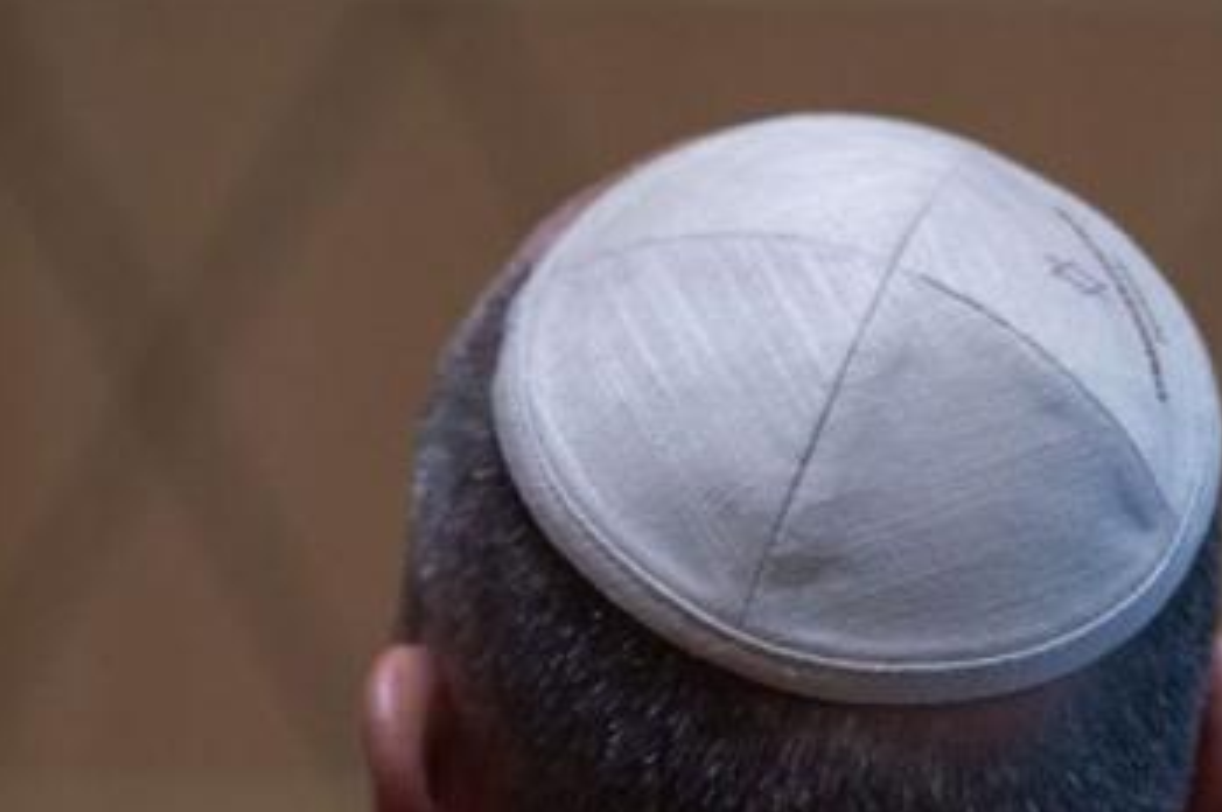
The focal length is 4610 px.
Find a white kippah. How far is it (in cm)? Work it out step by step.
Pixel: (859, 411)
Opposite edges: (509, 327), (1216, 495)
Size in the image = √((1216 − 509)² + (495 − 327)²) = 727 px
Actual size ≈ 14.6 cm
Depth = focal length × actual size / size in the image = 4610 × 14.6 / 727 = 92.6 cm
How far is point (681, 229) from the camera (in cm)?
95.2
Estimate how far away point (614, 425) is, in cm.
92.7
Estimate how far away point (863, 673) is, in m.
0.907
